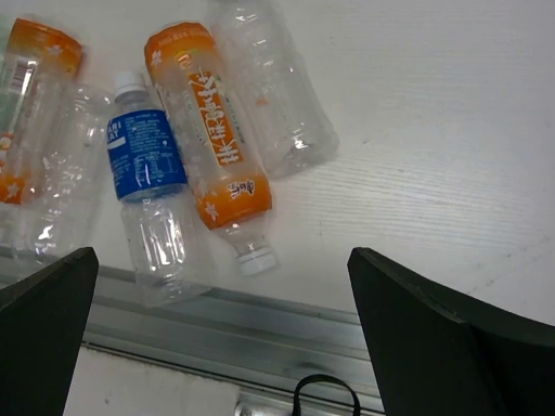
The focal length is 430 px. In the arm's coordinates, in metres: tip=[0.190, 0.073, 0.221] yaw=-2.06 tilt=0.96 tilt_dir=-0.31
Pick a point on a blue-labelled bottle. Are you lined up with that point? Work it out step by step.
Blue-labelled bottle: pixel (169, 251)
Where the gripper would land if lowered vertically: (290, 240)
Error right in the picture ≈ -0.105 m
Error up in the picture ≈ -0.009 m
Picture right, in the arm's axes = (cos(yaw), sin(yaw)) = (cos(-2.06), sin(-2.06)) = (-0.470, -0.883)
Picture up, in the arm's axes = (-sin(yaw), cos(yaw)) = (0.883, -0.470)
Move = error right × picture right + error up × picture up = -0.105 × (-0.470, -0.883) + (-0.009) × (0.883, -0.470) = (0.041, 0.097) m
Goal = tip + move = (0.190, 0.073) + (0.041, 0.097) = (0.231, 0.170) m
Length of the move = √(0.041² + 0.097²) = 0.105 m
Lined up (within 0.02 m)? 0.105 ≥ 0.02, so no
